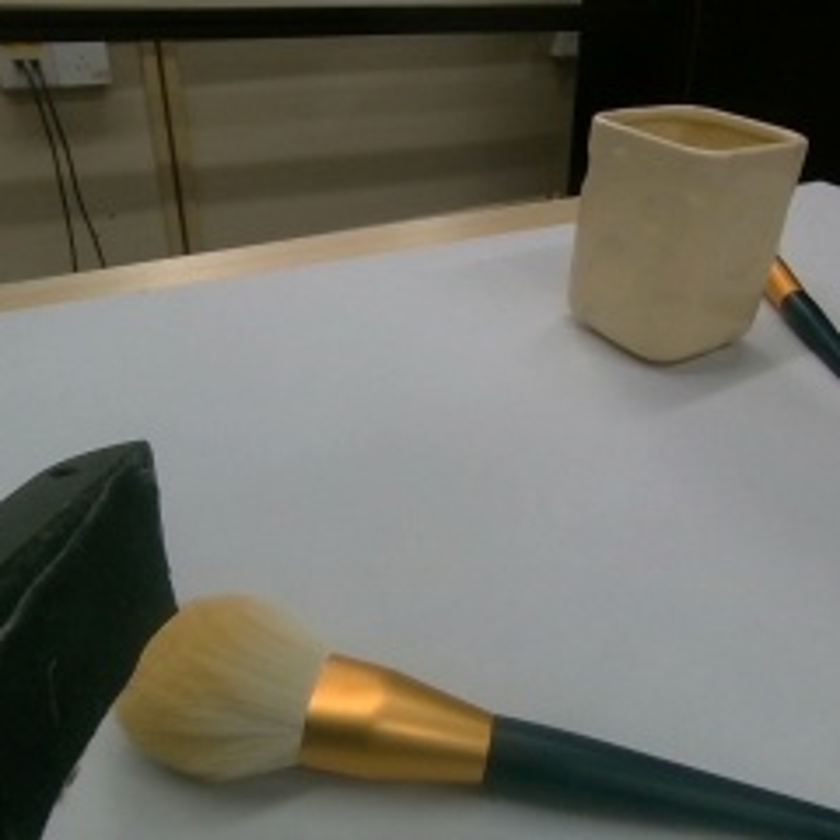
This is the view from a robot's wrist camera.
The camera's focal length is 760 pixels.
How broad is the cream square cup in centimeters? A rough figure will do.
10
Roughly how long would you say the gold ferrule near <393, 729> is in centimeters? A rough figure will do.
5
